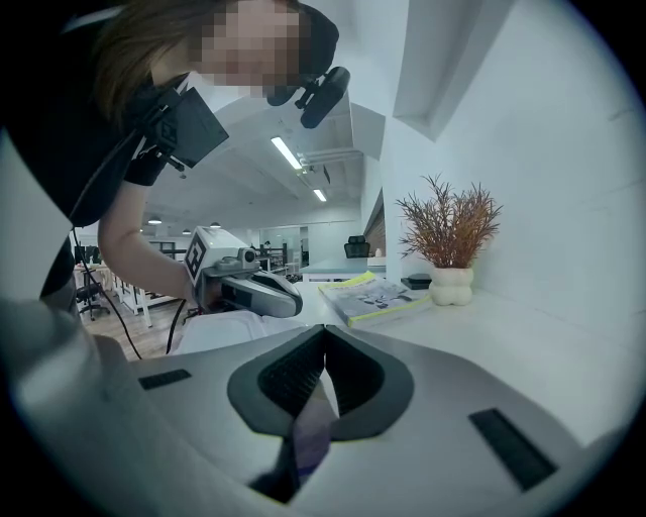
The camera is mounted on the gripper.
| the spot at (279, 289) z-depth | 0.20 m. |
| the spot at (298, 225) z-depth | 4.75 m. |
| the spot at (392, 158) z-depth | 0.57 m. |
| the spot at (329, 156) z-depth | 3.12 m. |
